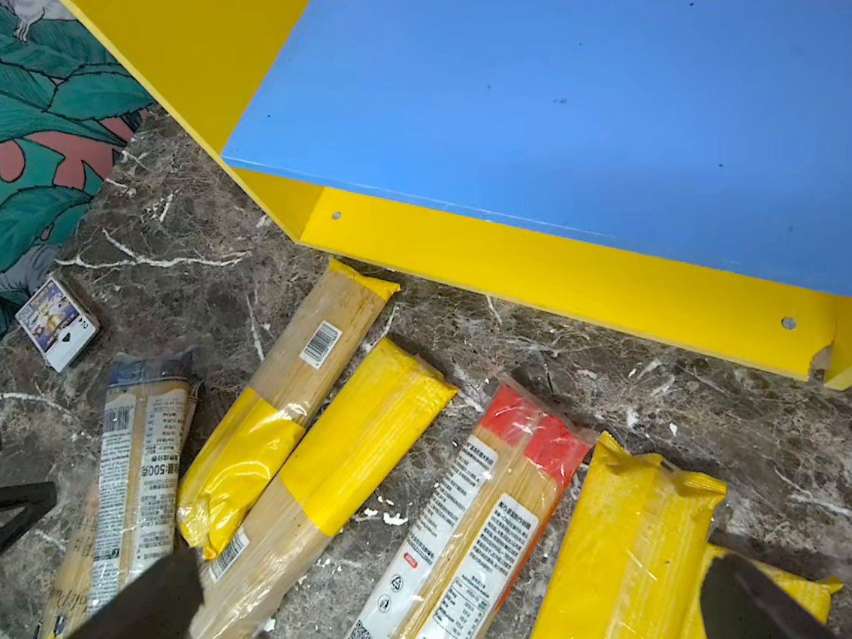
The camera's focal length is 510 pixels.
Along the tool axis, the red-ended pack at pixel (x=458, y=552) sits beyond the tool tip by nineteen centimetres.
